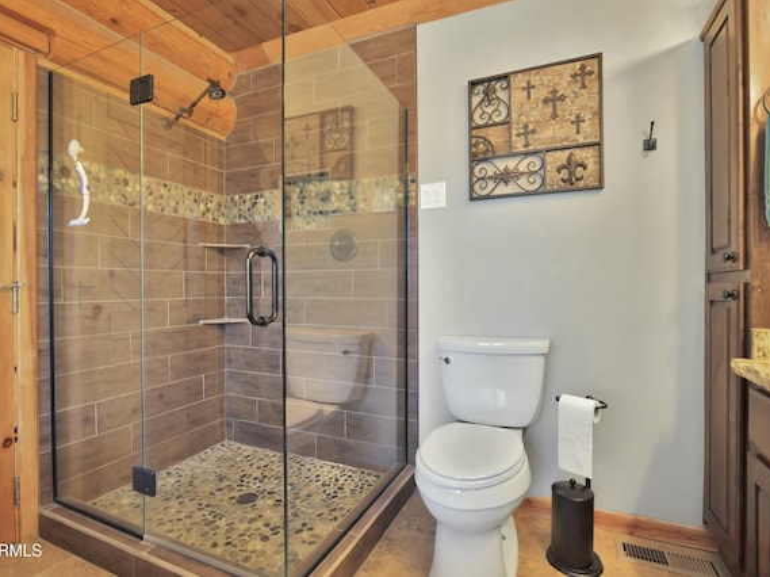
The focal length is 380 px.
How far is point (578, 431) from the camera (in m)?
1.427
